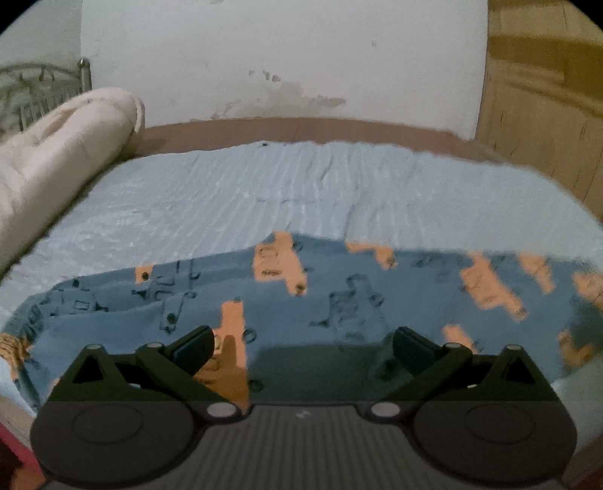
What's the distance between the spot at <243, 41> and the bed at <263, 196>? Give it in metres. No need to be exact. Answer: 1.17
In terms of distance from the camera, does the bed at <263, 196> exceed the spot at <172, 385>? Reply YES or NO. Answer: YES
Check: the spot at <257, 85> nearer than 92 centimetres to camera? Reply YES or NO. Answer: NO
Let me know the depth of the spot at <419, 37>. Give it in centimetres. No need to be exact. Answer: 93
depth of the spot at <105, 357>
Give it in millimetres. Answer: 74
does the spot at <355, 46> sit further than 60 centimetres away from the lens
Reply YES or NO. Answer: YES
